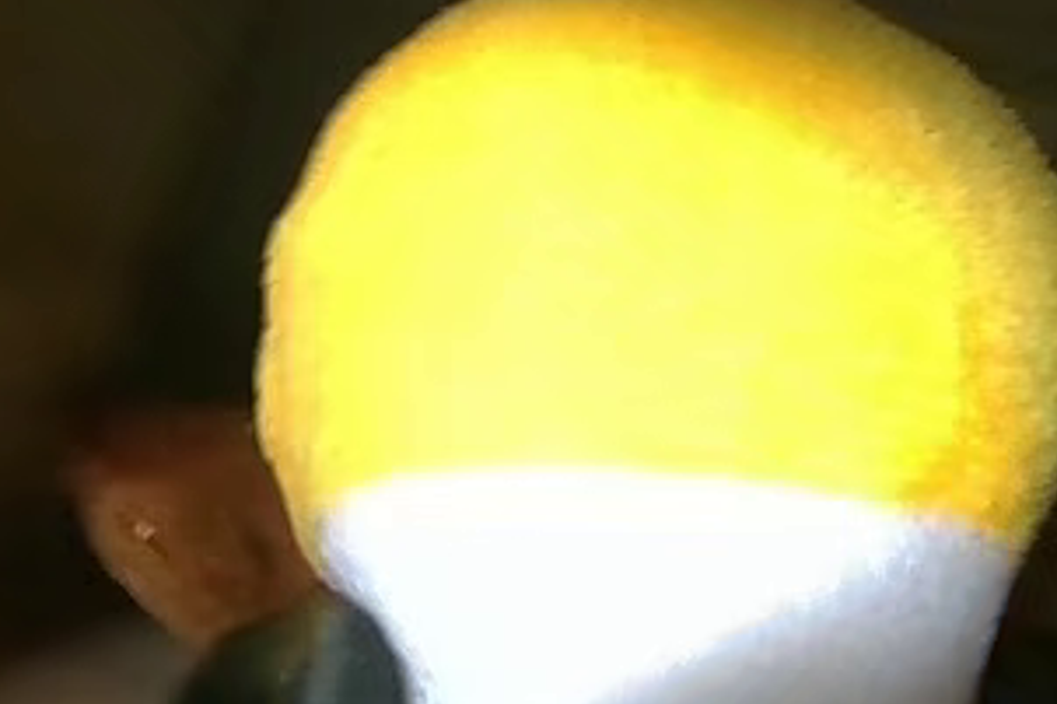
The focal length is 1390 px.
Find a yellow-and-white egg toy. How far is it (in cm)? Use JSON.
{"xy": [680, 341], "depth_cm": 7.2}
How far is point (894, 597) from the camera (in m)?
0.073
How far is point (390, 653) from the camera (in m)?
0.080
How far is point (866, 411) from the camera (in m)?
0.072
